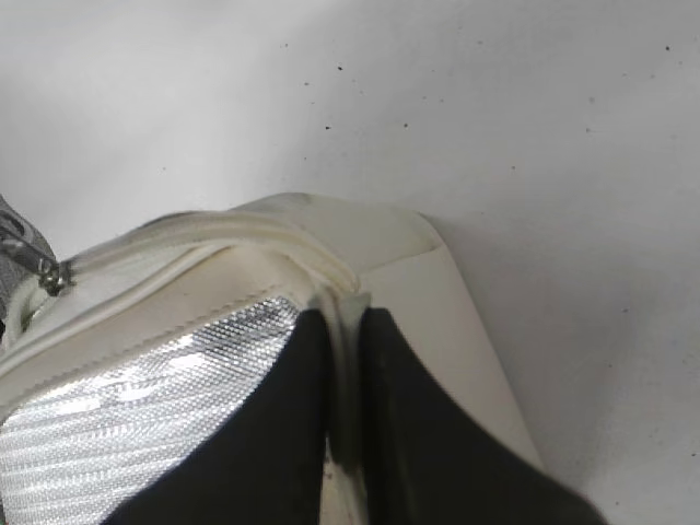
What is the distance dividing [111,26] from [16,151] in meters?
0.102

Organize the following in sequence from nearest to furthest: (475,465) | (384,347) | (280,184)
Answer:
(475,465), (384,347), (280,184)

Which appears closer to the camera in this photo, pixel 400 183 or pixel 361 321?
pixel 361 321

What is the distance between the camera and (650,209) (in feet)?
0.673

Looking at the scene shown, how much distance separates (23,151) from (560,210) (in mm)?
309

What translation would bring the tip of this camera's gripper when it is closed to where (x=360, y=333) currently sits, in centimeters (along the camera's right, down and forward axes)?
(0.3, -0.7, -1.4)

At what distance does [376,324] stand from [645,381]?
15.3 cm

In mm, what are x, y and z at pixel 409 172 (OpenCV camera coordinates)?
(26, -32, 240)

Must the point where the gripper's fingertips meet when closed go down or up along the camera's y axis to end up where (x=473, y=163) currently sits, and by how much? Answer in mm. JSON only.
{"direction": "up", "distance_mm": 59}

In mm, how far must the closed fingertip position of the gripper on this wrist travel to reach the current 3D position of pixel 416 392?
38

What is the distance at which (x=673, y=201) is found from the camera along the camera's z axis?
0.202 metres

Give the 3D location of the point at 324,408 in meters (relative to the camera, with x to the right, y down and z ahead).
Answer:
(-0.005, 0.029, 0.093)

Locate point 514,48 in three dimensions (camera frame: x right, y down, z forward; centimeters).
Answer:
(6.6, -7.9, 22.0)

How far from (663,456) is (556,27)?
0.564 ft

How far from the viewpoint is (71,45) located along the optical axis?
0.310m

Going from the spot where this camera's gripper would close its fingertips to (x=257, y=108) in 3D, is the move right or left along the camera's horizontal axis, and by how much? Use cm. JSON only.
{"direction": "left", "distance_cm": 4.6}

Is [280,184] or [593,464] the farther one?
[280,184]

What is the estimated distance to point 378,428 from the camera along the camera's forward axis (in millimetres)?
81

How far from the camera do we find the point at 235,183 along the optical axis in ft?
0.902

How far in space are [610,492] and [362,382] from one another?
16.9 centimetres

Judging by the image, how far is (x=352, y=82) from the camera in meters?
0.248

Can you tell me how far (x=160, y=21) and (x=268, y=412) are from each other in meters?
0.267

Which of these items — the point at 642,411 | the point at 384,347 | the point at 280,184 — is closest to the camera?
the point at 384,347

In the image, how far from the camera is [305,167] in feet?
0.851

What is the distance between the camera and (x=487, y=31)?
0.224 metres

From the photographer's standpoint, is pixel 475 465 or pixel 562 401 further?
pixel 562 401

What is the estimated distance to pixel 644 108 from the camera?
0.204 metres
